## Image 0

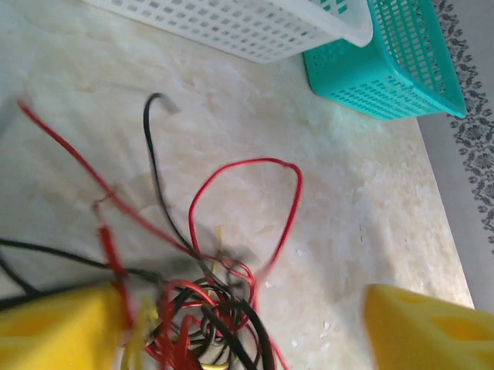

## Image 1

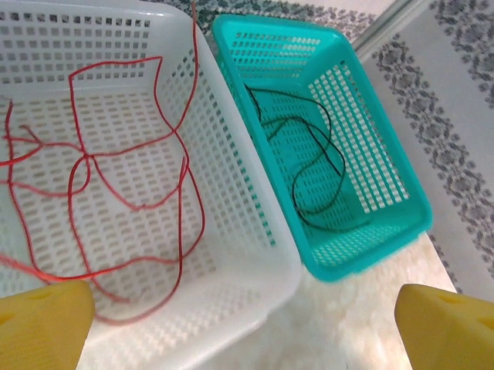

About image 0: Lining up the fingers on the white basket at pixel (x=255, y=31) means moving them 0.008 meters right and 0.079 meters up.
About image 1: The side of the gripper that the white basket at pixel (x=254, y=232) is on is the right.
